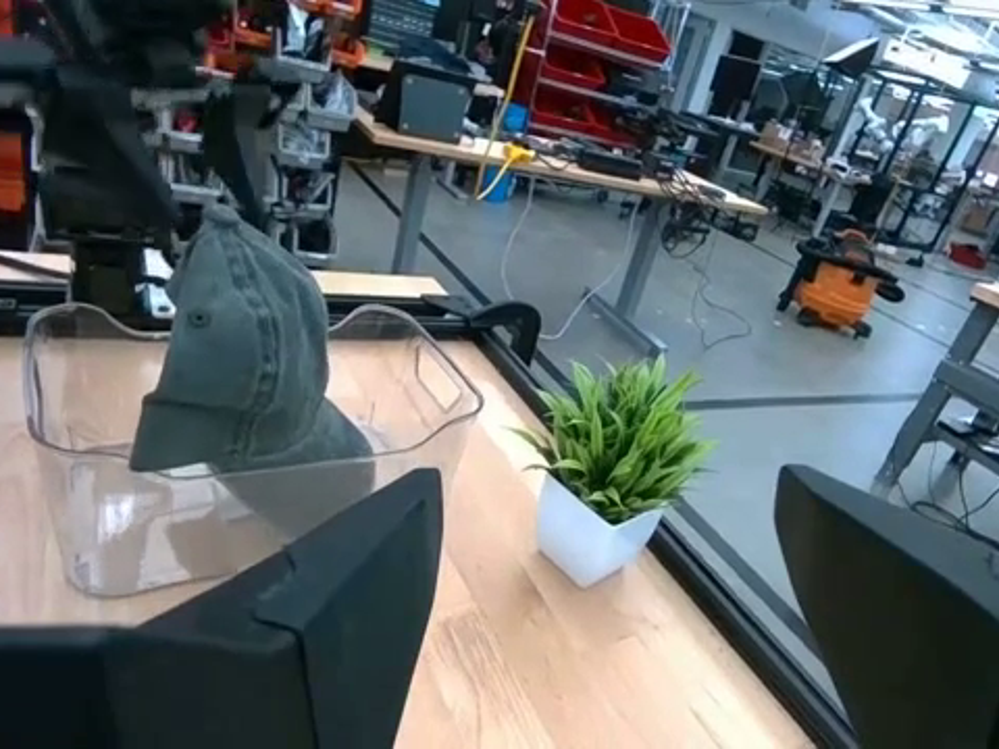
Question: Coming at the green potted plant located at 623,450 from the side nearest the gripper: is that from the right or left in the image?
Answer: Left.

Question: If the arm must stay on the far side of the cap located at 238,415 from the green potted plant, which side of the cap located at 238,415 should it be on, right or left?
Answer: Left.

